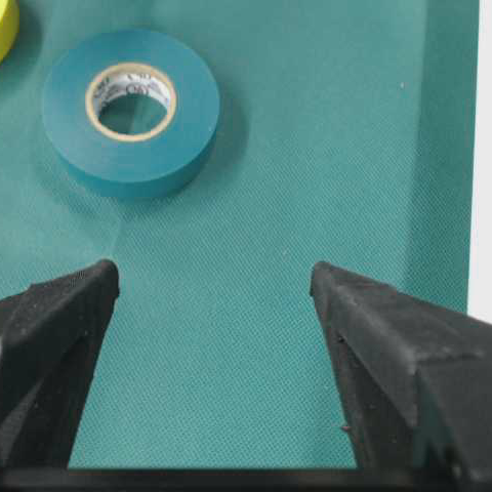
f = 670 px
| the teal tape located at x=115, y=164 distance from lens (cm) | 26.1 |
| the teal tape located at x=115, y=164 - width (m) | 0.070 |
